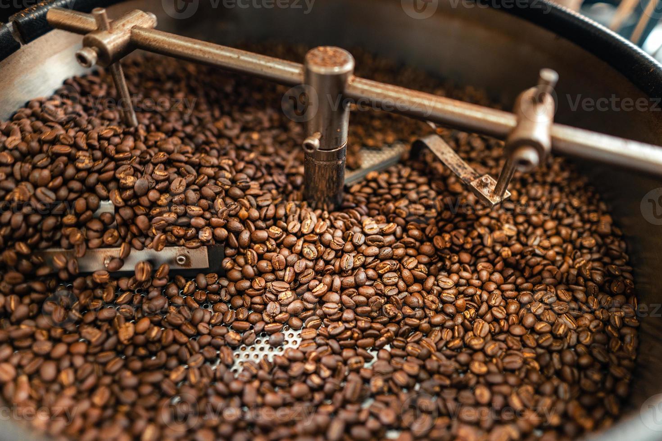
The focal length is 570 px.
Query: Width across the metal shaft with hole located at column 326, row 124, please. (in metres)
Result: 0.027m
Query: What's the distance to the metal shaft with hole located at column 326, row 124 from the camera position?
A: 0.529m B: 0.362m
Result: B
